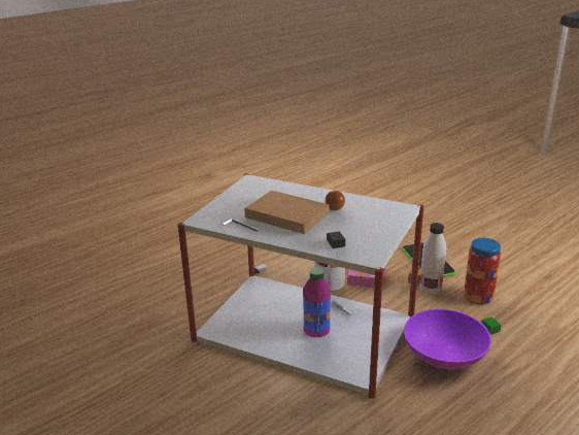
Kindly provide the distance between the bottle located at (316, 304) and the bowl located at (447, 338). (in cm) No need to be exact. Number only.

29

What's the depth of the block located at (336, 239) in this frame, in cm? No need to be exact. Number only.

110

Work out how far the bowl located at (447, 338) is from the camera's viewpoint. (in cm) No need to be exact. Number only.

131

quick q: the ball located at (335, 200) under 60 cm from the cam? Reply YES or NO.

NO.

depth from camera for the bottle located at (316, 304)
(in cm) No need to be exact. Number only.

127

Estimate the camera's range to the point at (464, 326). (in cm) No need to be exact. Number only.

131

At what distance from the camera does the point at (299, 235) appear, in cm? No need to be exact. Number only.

115

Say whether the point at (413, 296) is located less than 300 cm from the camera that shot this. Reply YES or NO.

YES.

